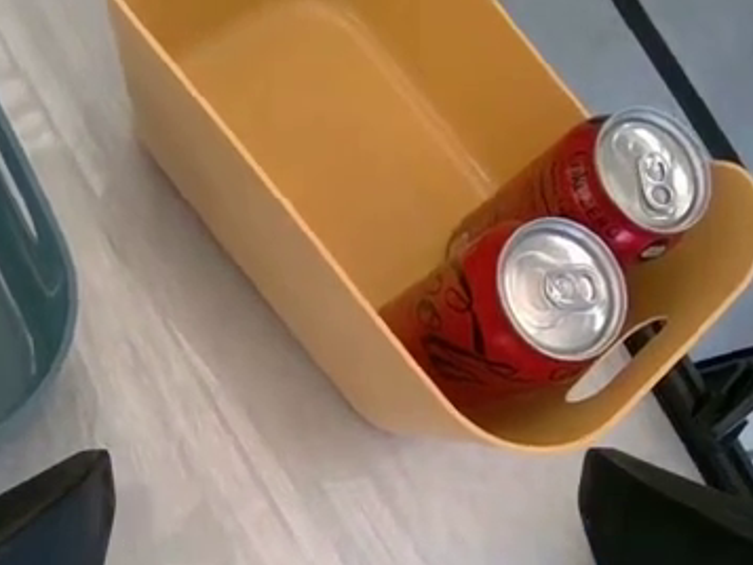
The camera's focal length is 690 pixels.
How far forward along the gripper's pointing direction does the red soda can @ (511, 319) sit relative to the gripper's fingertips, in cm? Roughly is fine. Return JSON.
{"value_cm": 14}
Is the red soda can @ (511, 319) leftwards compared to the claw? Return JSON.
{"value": false}
